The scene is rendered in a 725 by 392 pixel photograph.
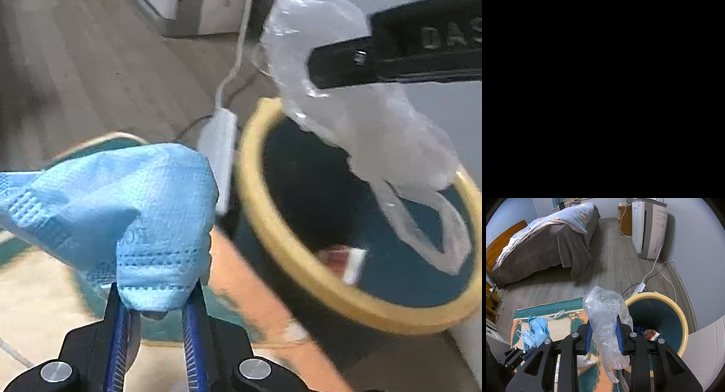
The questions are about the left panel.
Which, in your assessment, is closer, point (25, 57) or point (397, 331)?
point (397, 331)

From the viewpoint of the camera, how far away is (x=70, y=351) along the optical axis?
8.0 cm

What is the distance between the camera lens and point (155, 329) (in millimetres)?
232

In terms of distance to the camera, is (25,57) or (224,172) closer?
(224,172)

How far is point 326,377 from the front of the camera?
0.237 m

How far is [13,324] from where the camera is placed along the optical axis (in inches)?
8.32

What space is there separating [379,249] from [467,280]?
18.7 centimetres

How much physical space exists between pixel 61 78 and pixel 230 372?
0.816 m

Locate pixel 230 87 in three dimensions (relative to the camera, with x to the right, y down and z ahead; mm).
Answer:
(-18, -231, 844)

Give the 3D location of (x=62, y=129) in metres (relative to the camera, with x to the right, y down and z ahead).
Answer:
(-0.313, -0.119, 0.655)

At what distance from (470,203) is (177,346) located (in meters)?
0.313

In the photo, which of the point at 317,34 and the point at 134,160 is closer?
the point at 134,160

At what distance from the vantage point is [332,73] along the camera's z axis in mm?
155

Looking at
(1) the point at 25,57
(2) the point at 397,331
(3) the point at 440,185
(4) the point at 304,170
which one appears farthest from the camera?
(1) the point at 25,57

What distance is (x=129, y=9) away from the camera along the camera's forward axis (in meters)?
1.022

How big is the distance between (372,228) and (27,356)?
415 mm

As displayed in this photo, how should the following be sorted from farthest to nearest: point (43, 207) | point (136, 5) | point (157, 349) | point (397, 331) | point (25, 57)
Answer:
point (136, 5), point (25, 57), point (397, 331), point (157, 349), point (43, 207)

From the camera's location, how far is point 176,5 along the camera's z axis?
885 millimetres

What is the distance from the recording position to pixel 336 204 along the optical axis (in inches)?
19.45

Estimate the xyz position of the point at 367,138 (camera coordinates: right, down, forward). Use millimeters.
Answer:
(55, -24, 167)

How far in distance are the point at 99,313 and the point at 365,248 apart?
373mm

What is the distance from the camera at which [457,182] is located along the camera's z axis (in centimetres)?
38.0

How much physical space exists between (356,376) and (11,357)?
437 mm
